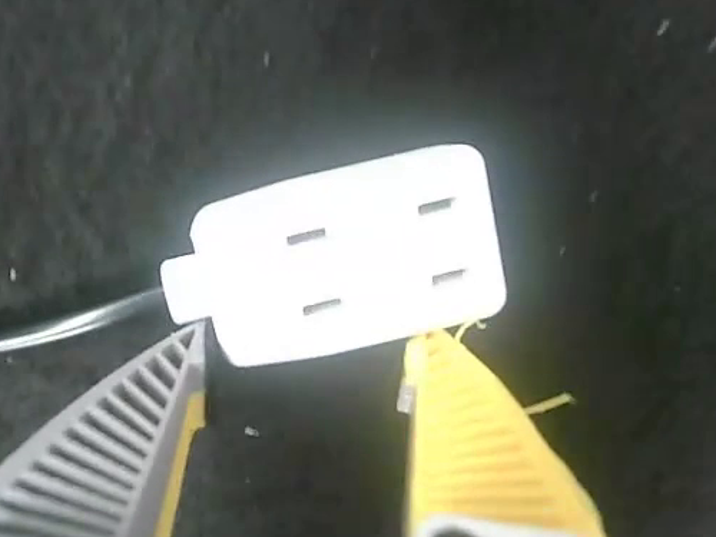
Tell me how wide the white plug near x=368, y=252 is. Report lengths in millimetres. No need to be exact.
32 mm
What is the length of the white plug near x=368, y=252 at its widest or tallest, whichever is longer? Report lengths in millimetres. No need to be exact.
62 mm
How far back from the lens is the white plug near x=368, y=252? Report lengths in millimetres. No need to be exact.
115 mm
